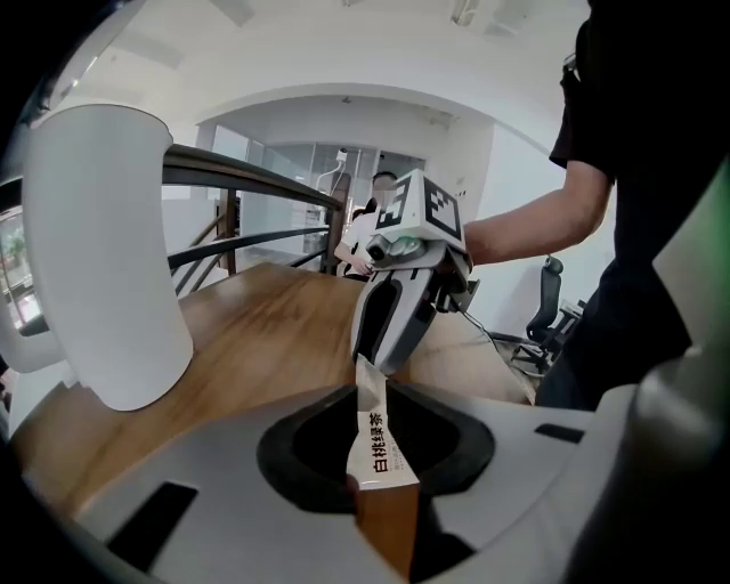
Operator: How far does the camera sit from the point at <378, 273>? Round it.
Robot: approximately 8 in
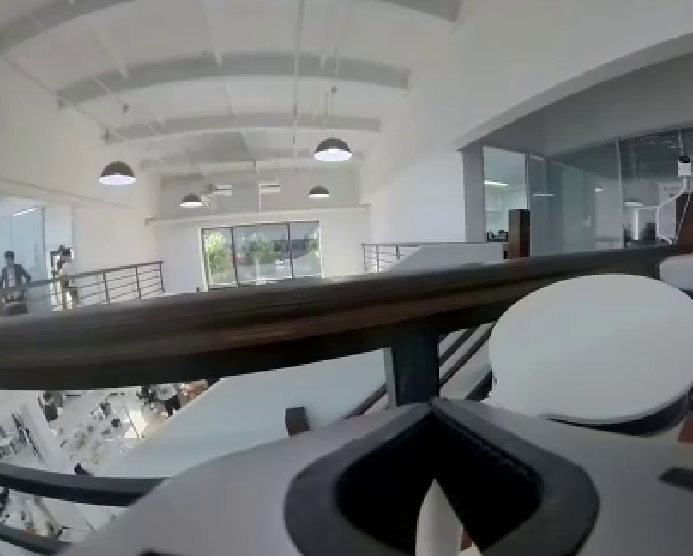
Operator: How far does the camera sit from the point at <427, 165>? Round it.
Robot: approximately 139 in
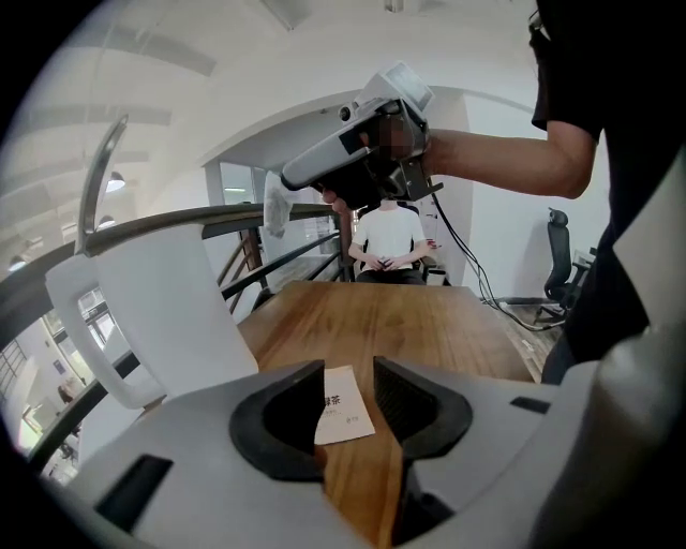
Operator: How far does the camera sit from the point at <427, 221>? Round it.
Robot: approximately 90 in
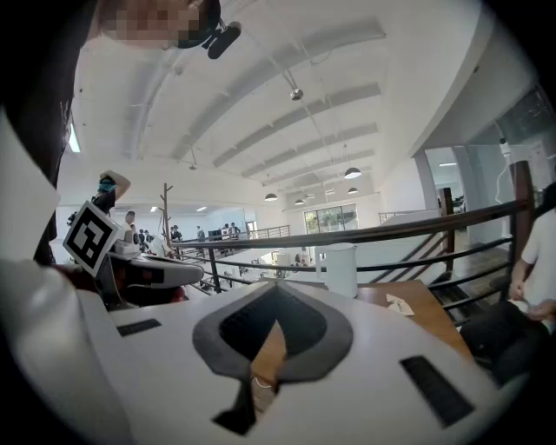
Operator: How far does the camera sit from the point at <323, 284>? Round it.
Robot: approximately 28 in
